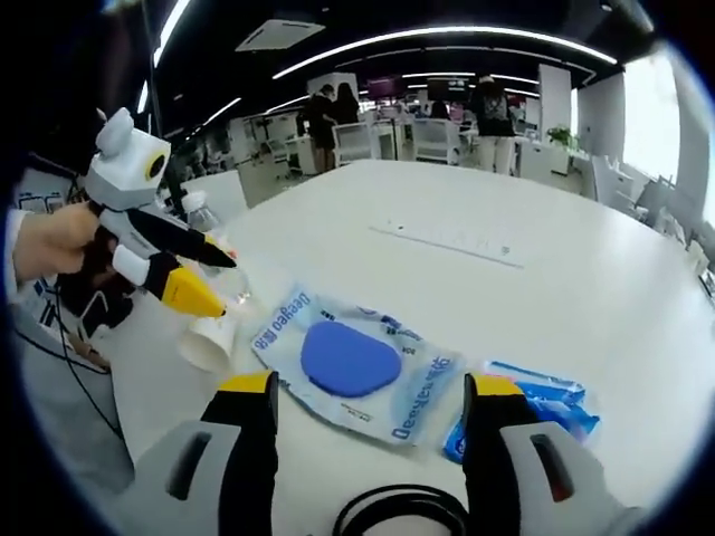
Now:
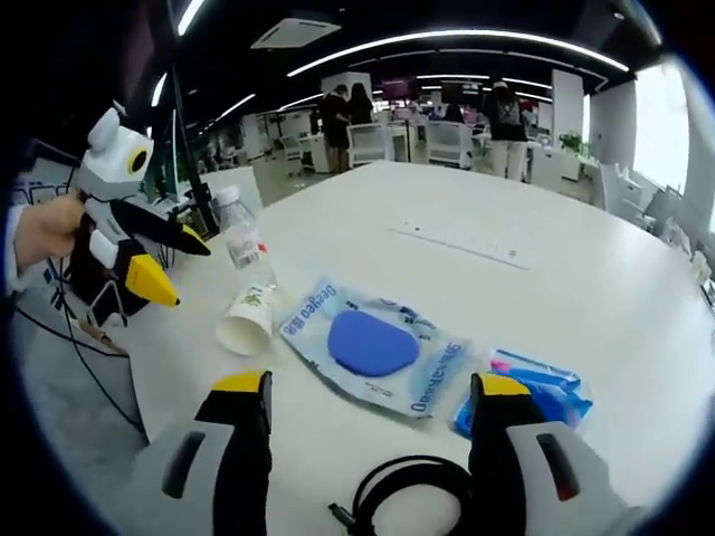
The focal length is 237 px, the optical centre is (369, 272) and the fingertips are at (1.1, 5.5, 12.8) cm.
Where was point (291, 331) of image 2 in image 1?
[262, 345]
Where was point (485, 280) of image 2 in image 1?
[475, 282]
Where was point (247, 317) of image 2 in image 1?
[202, 333]
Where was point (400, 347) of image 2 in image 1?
[380, 362]
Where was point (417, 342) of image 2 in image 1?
[399, 356]
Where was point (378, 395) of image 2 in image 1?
[355, 420]
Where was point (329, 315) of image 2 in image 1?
[302, 327]
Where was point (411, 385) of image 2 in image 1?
[393, 407]
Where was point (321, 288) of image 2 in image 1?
[293, 297]
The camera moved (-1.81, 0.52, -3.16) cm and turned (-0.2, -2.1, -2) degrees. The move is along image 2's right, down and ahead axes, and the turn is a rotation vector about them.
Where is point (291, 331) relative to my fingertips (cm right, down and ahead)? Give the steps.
Same point in image 1: (262, 345)
Lens distortion: too large to triangulate
Depth by eye ≈ 27.8 cm
Right of the camera ≈ -9.8 cm
Down from the camera ≈ 7.4 cm
From the fingertips = (right, down, depth) - fingertips = (-9.8, 7.4, 27.8) - (1.1, 5.5, 12.8) = (-10.9, 1.9, 15.0) cm
Between the fingers? no
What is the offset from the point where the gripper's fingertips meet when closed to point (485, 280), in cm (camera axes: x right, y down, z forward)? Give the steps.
Same point in image 1: (475, 282)
Lens distortion: small
With the camera's turn undone = (475, 282) rotated by (0.2, 2.1, 2) degrees = (485, 285)
Parallax in y = 285 - 280 = 5 px, too small to triangulate
Depth by eye ≈ 32.9 cm
Right of the camera ≈ 17.7 cm
Down from the camera ≈ 1.3 cm
From the fingertips = (right, down, depth) - fingertips = (17.7, 1.3, 32.9) - (1.1, 5.5, 12.8) = (16.6, -4.2, 20.1) cm
Between the fingers? no
